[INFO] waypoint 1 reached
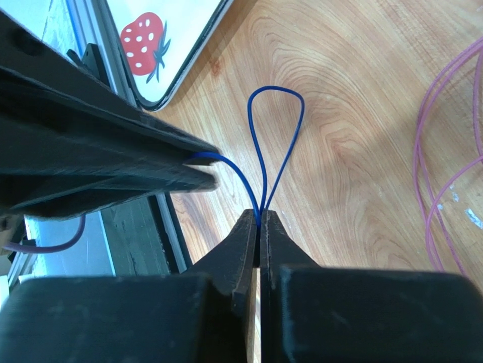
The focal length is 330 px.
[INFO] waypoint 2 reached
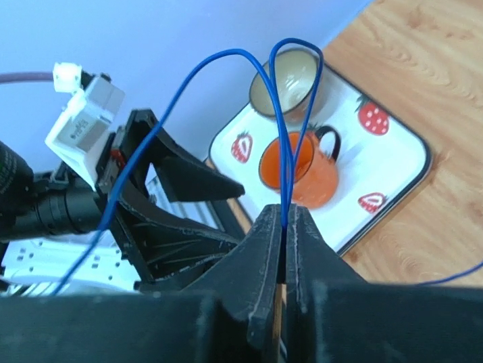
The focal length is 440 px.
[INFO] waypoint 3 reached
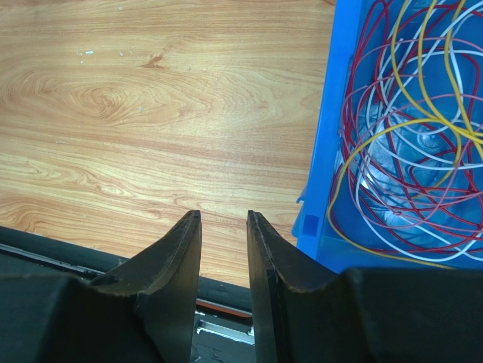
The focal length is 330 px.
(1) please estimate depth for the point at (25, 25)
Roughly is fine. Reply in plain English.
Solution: That's 328 mm.
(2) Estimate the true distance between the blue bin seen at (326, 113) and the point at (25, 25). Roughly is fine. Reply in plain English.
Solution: Somewhere around 346 mm.
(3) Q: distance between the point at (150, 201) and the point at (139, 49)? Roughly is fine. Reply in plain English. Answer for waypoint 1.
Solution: That's roughly 155 mm.
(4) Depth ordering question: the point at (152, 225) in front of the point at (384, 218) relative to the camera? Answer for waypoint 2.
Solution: yes
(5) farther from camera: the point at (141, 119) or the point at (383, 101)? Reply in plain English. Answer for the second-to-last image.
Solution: the point at (383, 101)
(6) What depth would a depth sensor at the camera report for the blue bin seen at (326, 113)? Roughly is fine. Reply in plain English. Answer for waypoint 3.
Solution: The blue bin seen at (326, 113) sits about 155 mm away.
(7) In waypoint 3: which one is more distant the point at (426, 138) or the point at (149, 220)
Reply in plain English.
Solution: The point at (149, 220) is deeper.
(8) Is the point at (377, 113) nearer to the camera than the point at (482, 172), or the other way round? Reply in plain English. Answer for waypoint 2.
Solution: Closer: the point at (482, 172)
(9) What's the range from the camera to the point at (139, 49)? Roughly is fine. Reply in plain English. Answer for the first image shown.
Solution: 329 mm from the camera.
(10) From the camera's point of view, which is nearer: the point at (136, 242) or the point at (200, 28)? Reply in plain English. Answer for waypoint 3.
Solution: Should be the point at (200, 28).
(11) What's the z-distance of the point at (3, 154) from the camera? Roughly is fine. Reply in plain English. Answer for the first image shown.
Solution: About 95 mm.
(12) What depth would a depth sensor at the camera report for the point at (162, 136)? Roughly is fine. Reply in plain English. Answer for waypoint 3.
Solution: Somewhere near 307 mm.
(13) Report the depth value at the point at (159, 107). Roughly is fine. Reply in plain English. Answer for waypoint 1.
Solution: Roughly 284 mm.
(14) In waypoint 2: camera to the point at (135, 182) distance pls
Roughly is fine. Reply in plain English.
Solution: Roughly 370 mm.
